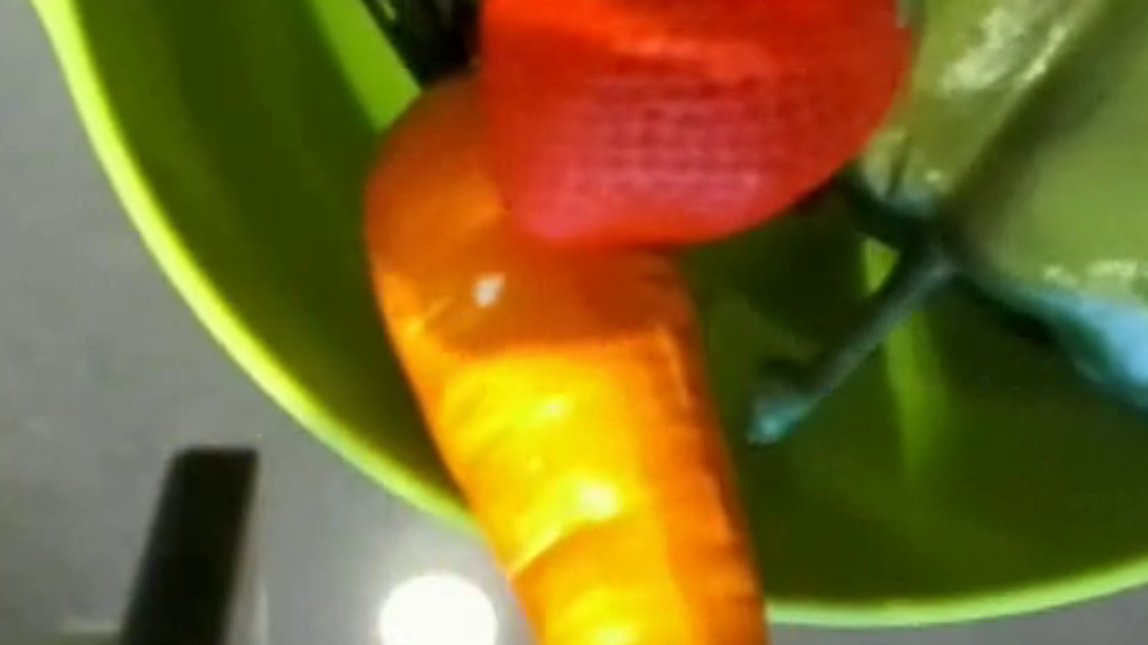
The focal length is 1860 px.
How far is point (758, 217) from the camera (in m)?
0.193
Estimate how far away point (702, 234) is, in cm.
19.4
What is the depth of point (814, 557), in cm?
23.8
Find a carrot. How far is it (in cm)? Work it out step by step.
Location: (542, 336)
Edge pixels: (504, 568), (729, 473)
Apparent size = sqrt((729 - 504)^2 + (568 - 473)^2) = 244 px
True size ≈ 2.7 cm
Distance = focal length * true size / apparent size = 1860 * 2.7 / 244 = 20.6 cm
